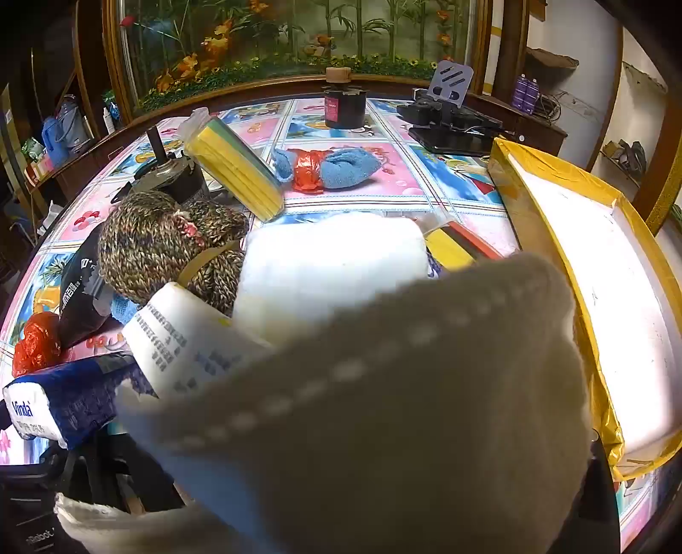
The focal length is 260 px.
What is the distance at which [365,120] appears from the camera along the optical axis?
34.1 cm

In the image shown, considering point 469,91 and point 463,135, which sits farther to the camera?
point 469,91

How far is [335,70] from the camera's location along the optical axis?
248mm

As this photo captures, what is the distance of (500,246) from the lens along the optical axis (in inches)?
6.73

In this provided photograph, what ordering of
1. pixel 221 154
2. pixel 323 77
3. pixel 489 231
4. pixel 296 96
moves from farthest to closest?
pixel 323 77 → pixel 296 96 → pixel 489 231 → pixel 221 154

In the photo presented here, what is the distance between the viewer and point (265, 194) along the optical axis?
170 mm

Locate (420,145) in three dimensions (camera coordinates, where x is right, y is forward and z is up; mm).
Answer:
(107, 283, 189)

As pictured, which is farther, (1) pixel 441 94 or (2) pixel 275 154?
(1) pixel 441 94

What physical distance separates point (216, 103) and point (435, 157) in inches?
46.25

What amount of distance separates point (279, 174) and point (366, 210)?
0.250ft

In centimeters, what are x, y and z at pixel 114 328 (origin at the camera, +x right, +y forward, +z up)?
(-15.1, 12.9, -2.3)

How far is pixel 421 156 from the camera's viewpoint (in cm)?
25.9

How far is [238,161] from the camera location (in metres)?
0.15

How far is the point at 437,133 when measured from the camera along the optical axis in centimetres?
29.4

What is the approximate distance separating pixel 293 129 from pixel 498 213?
0.935 feet

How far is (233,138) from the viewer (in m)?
0.15

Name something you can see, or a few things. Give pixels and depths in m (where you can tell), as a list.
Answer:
- dark jar [344, 106]: 0.283 m
- open yellow box [597, 272]
- yellow sponge pack [235, 170]: 0.148 m
- white cloth [384, 405]
- knit hat [166, 243]

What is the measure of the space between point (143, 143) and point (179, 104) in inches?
34.55
